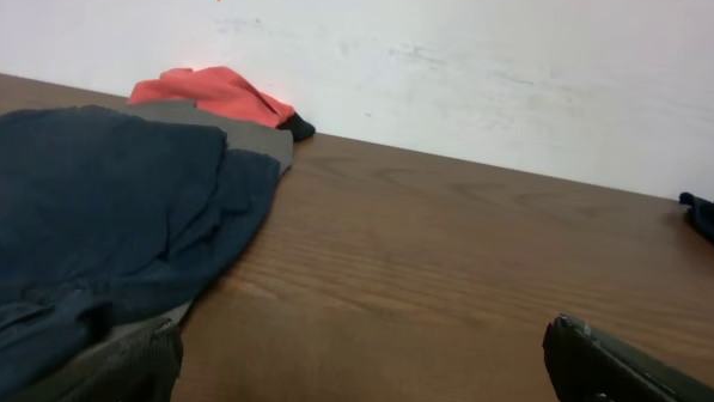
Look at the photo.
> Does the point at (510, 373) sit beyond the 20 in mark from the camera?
No.
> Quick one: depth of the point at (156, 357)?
85 mm.
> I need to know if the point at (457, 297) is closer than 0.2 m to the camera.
No.
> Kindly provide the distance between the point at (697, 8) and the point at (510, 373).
569 mm.
